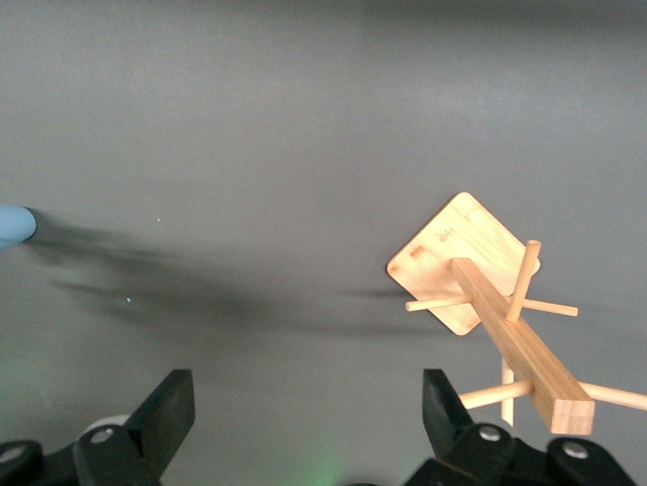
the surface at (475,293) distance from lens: 433 mm
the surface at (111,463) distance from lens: 93 mm
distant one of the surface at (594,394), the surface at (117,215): The surface at (117,215)
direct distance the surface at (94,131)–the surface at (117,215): 130 mm
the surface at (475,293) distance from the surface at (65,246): 633 mm
